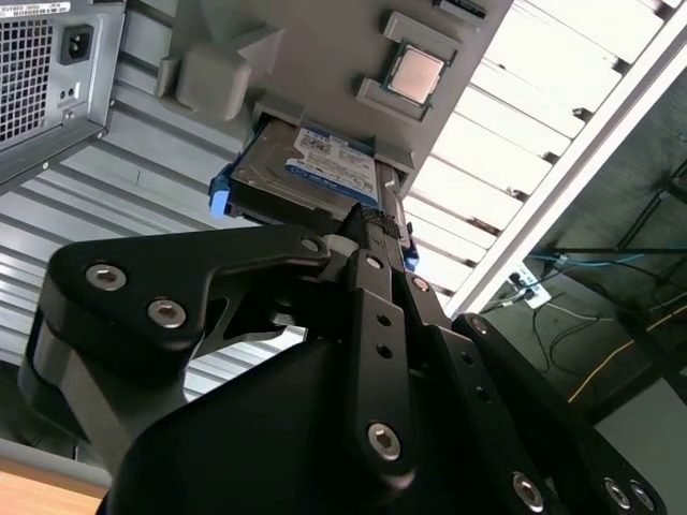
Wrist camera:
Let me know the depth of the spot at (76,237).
About 42.2 cm

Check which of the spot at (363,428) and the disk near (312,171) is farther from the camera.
The disk near (312,171)

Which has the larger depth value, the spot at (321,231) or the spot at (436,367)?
The spot at (321,231)

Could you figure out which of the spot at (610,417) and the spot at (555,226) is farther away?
The spot at (610,417)

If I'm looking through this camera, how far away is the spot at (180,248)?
About 8.7 cm

